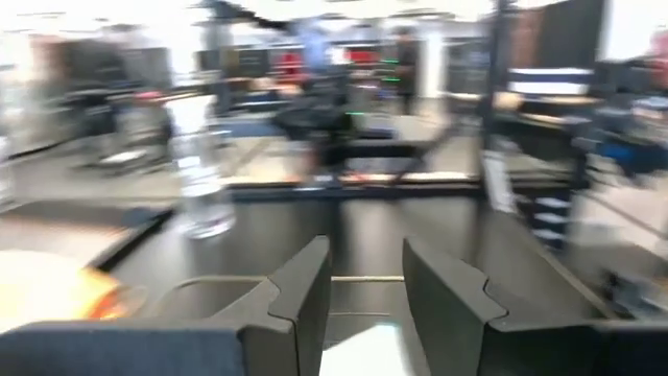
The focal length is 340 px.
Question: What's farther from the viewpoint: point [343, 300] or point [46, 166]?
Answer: Point [46, 166]

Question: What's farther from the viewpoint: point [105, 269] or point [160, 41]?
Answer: Point [160, 41]

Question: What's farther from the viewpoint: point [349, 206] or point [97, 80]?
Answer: Point [97, 80]

